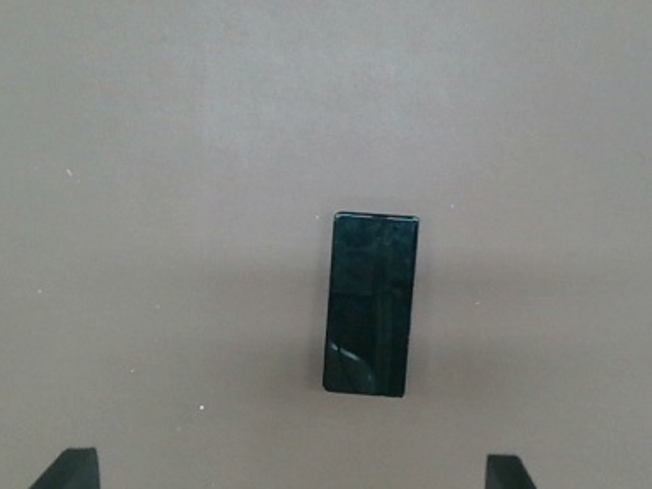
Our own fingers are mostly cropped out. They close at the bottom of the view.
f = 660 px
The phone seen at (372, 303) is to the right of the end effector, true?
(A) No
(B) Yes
B
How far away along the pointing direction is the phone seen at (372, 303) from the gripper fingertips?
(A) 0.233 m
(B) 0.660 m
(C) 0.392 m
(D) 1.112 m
C
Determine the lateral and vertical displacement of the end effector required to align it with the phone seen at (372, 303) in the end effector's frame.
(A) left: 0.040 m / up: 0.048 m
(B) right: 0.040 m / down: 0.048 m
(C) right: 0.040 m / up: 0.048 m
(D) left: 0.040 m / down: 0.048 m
B
